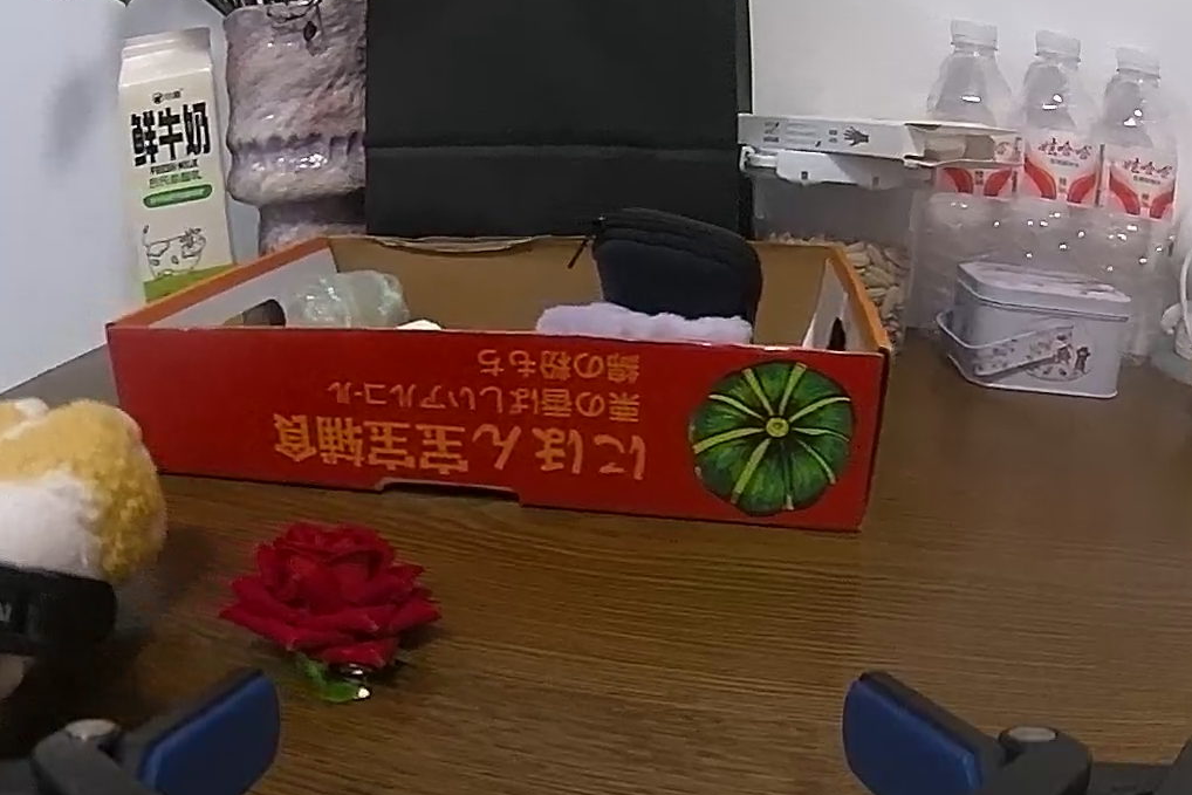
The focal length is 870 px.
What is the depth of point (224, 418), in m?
0.35
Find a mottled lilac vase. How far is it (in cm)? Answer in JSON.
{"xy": [299, 57], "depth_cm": 53.6}
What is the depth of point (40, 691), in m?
0.23
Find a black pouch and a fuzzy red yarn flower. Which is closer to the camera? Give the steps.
Black pouch: at (663, 264), depth ≈ 34.0 cm
Fuzzy red yarn flower: at (330, 591), depth ≈ 23.7 cm
Depths: 23.7 < 34.0
Answer: fuzzy red yarn flower
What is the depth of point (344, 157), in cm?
57.3
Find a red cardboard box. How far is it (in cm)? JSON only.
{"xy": [760, 433], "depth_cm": 30.6}
